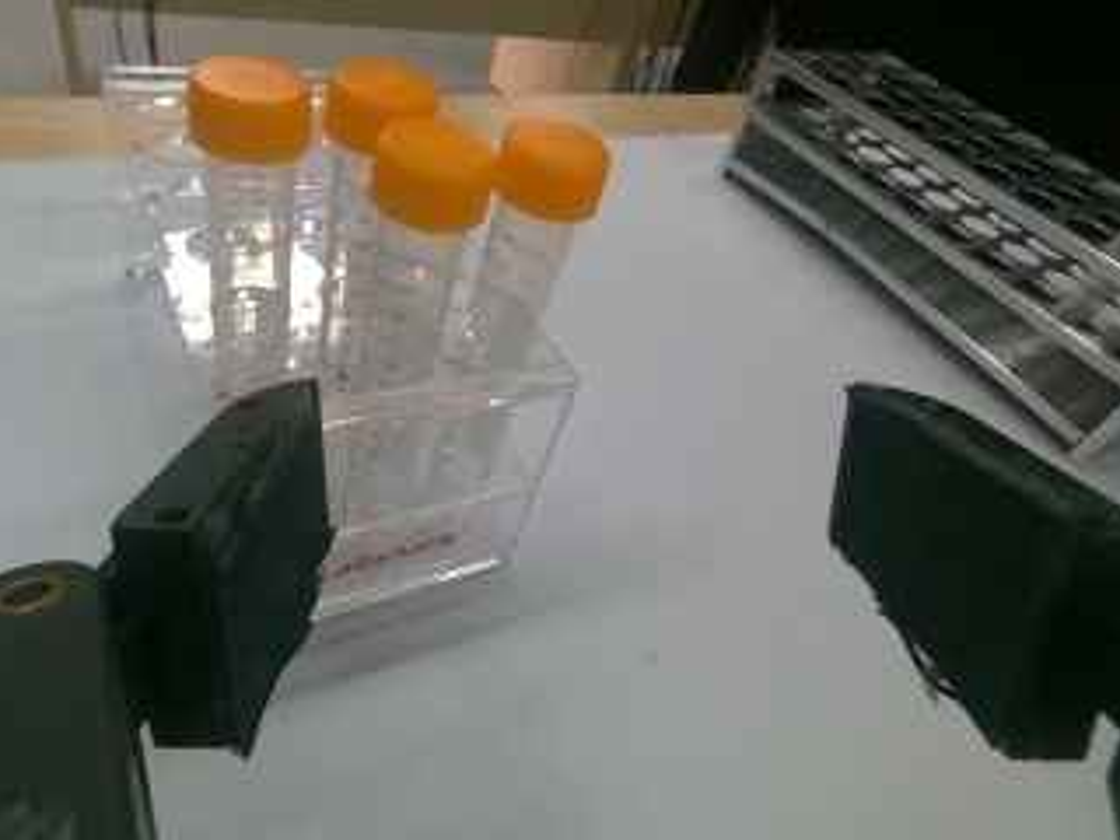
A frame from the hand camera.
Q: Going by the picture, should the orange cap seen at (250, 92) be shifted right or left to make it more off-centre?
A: Left
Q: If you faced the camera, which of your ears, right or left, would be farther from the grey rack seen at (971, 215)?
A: Right
